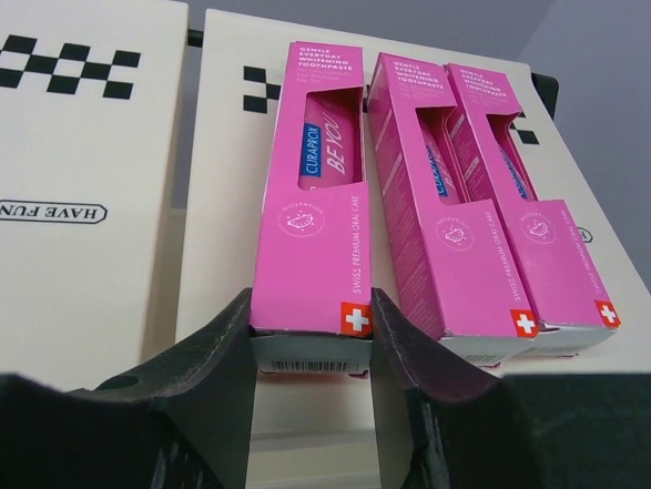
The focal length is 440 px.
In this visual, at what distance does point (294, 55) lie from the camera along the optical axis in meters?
0.210

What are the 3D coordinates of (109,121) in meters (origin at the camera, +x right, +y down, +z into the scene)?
(-0.100, -0.057, 0.201)

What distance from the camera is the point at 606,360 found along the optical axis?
188 millimetres

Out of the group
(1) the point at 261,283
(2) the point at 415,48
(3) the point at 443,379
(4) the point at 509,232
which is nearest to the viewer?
(3) the point at 443,379

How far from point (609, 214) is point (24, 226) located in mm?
373

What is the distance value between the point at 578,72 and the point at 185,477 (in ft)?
1.356

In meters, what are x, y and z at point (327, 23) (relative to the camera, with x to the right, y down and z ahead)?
(0.002, -0.197, 0.385)

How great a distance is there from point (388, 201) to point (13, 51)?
196 millimetres

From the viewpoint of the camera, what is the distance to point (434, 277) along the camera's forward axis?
15.2cm

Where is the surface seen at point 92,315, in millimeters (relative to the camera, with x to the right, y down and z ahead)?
(-81, 25, 151)

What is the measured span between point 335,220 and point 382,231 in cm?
5.6

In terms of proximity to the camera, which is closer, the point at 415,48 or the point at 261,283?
the point at 261,283

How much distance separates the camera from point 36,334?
0.144 m

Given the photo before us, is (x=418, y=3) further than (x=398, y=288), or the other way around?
(x=418, y=3)

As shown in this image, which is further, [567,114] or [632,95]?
[567,114]

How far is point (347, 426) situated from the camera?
15.0 centimetres

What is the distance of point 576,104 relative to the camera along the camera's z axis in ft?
1.179

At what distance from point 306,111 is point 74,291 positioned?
11.7 cm

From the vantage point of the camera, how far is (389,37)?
400 millimetres

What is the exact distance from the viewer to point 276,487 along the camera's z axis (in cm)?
31.9

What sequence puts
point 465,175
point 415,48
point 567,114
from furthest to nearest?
point 567,114 > point 415,48 > point 465,175

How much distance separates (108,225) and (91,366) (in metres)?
0.056

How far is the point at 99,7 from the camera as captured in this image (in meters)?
0.240
